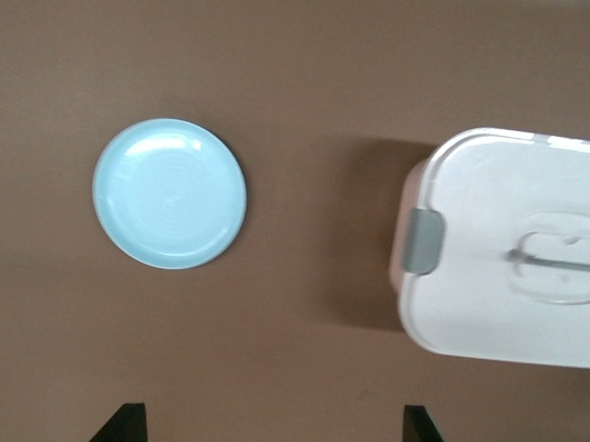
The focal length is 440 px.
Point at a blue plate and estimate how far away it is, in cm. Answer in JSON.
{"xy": [169, 186], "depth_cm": 55.4}
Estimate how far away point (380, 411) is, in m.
0.649
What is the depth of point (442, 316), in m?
0.457
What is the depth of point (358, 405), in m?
0.644
